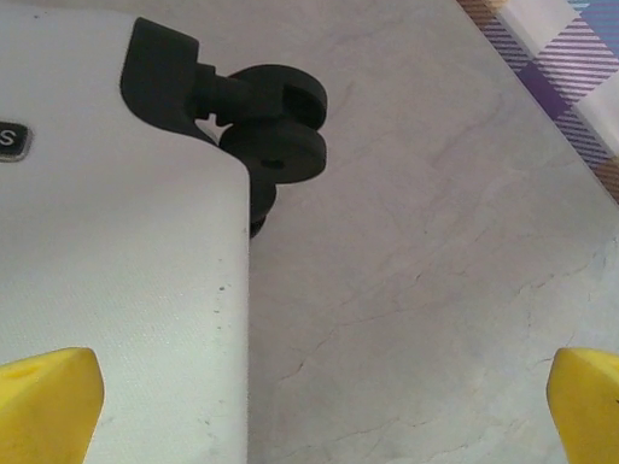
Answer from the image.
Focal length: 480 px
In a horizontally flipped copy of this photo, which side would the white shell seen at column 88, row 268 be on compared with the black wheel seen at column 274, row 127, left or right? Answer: Right
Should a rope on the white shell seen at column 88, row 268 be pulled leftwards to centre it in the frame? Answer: No
